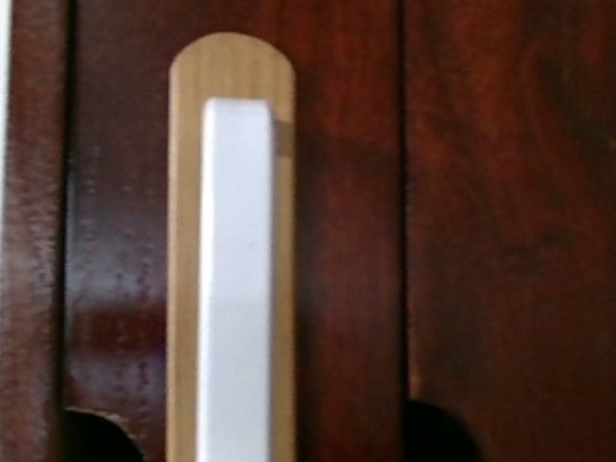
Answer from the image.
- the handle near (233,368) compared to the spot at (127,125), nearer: The handle near (233,368).
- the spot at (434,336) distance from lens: 18.7 cm.
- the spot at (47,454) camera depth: 17.4 cm.
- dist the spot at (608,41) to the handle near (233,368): 13.1 cm.
